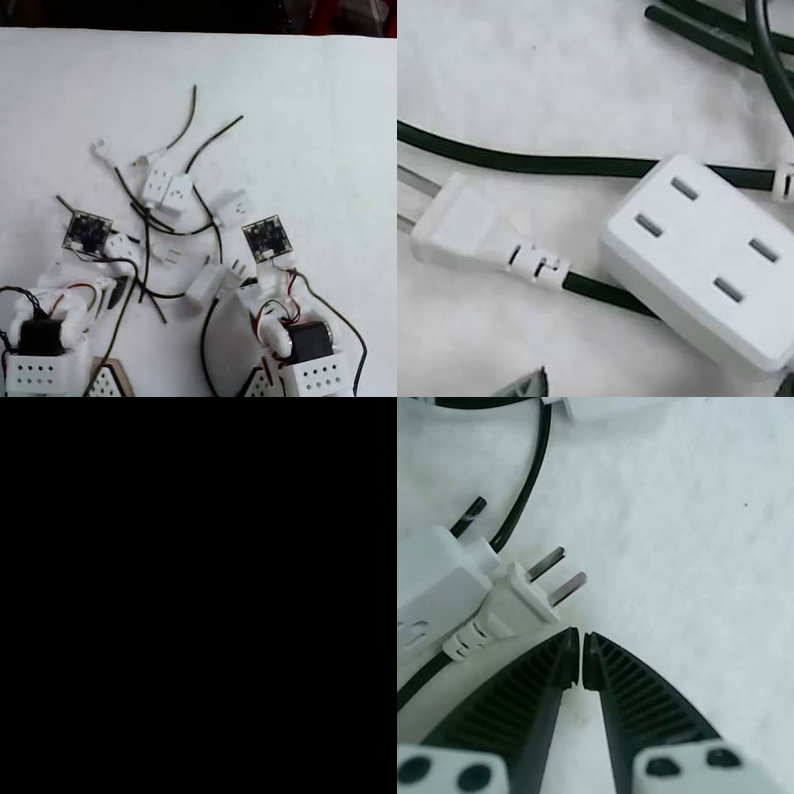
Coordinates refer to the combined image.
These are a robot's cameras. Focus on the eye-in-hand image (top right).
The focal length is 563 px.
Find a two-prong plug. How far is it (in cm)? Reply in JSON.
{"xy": [463, 223], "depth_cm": 13.0}
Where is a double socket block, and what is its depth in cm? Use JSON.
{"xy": [718, 263], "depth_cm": 11.0}
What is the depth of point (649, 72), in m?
0.136
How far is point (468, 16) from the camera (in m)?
0.142
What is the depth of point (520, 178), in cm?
13.8
